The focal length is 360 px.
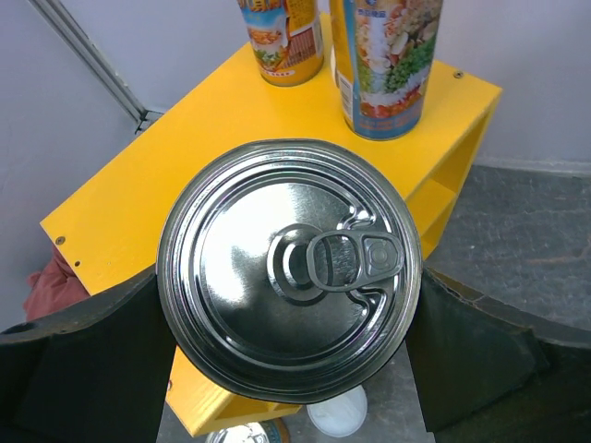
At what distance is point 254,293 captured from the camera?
0.377 feet

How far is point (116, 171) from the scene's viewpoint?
0.33m

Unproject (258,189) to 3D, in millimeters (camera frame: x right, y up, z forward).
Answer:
(-12, 11, 115)

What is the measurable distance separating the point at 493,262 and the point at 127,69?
0.81 m

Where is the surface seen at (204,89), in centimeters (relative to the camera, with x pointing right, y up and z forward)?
(-9.1, 13.3, 35.9)

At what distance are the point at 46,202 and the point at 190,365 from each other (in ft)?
2.21

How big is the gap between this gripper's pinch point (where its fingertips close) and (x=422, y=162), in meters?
0.17

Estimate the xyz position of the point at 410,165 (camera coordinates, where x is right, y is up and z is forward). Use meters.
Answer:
(0.088, 0.044, 0.277)

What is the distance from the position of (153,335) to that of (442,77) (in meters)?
0.30

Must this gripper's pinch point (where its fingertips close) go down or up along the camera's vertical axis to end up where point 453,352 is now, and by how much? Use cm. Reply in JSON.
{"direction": "down", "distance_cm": 1.7}

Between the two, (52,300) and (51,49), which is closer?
(52,300)

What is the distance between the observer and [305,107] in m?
0.32

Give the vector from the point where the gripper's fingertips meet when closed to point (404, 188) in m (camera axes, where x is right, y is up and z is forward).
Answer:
(0.083, 0.042, 0.120)

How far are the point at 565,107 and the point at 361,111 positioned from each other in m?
0.42

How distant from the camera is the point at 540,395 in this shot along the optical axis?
0.06 metres

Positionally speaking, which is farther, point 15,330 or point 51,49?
point 51,49

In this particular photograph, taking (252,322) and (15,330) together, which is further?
(252,322)

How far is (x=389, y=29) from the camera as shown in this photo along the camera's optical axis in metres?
0.20

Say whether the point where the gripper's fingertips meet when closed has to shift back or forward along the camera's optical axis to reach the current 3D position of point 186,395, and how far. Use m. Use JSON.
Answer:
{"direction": "forward", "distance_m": 0.086}

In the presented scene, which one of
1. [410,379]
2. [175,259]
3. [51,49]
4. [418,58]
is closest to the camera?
[175,259]

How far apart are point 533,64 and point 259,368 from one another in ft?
1.76

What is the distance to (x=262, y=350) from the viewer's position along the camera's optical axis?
11.5cm

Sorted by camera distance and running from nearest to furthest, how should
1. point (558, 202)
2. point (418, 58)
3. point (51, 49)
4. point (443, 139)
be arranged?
point (418, 58) → point (443, 139) → point (558, 202) → point (51, 49)

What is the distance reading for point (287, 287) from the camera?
0.375 feet

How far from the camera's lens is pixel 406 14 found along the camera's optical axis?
195mm

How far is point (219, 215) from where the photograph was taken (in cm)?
11.4

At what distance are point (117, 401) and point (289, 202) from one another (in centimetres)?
7.1
